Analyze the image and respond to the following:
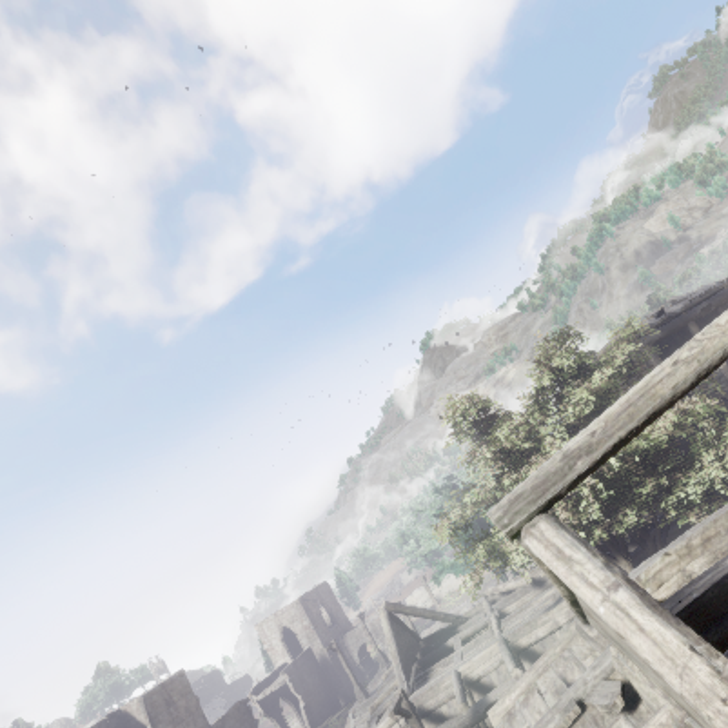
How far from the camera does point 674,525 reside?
2396cm

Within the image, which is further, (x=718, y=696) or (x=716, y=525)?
(x=716, y=525)

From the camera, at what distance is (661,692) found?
618 cm

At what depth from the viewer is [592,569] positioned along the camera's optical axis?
527cm

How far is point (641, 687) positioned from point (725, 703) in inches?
141

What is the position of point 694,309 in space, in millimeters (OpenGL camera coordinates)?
(14579, 2335, -23847)

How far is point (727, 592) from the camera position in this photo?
754cm

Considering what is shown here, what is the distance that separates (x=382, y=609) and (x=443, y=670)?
4.57 meters

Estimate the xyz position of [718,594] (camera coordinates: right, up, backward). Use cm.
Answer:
(504, -328, -755)

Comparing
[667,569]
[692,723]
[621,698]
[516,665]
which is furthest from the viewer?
[516,665]

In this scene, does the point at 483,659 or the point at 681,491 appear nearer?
the point at 681,491

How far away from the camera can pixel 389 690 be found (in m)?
27.2

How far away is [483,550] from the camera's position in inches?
771

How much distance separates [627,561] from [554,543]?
618 inches

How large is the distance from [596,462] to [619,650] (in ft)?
11.0

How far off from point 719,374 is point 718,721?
25.8 m

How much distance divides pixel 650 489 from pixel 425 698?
44.0ft

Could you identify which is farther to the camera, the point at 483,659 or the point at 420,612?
the point at 420,612

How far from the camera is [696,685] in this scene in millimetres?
3879

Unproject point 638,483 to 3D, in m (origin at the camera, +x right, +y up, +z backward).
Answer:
(8.96, -3.92, -17.70)

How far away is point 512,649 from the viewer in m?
22.5

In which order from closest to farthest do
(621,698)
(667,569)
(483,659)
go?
(621,698) → (667,569) → (483,659)

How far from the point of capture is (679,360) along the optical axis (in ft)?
20.8
